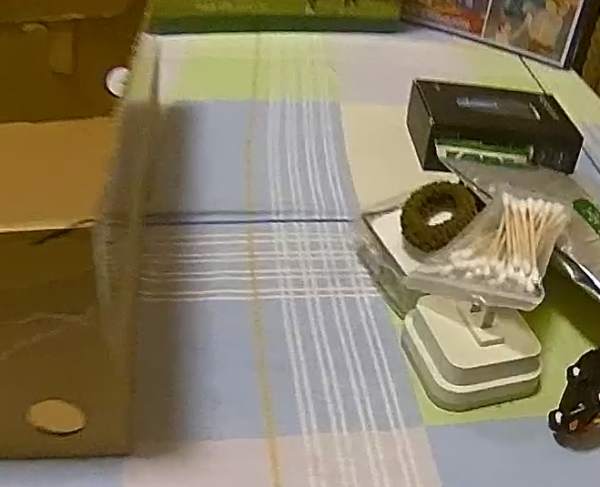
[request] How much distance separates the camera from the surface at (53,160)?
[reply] Close to 0.485 metres.
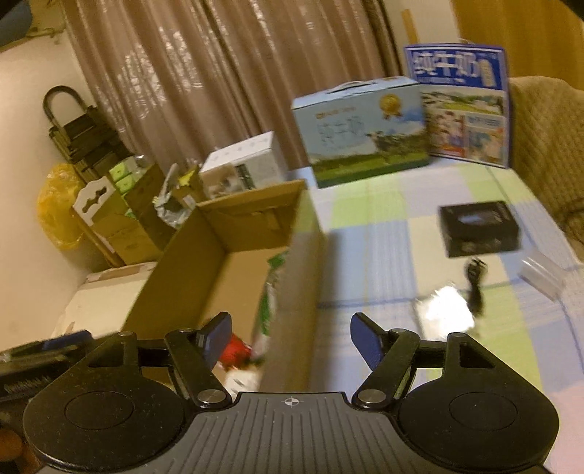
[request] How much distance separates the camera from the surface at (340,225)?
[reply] Close to 0.506 metres.
